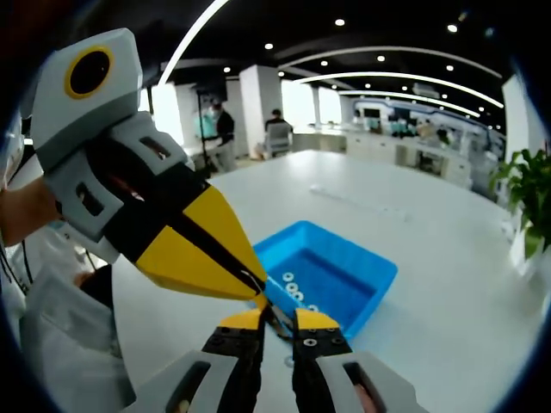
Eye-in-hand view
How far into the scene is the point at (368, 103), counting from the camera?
4.045m
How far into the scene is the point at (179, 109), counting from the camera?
2.737m
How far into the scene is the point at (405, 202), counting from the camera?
0.441m
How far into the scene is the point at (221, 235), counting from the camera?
0.076m
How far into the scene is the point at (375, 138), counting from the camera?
2.116m
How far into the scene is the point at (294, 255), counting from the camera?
0.304m
